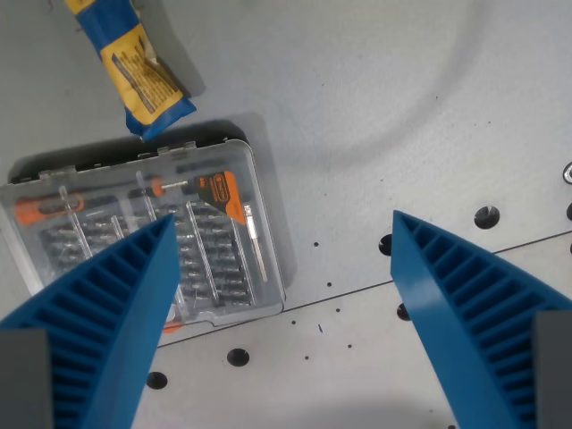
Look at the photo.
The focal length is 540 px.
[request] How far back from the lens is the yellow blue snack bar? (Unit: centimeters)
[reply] 31.9
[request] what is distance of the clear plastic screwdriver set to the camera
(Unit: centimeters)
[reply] 35.9
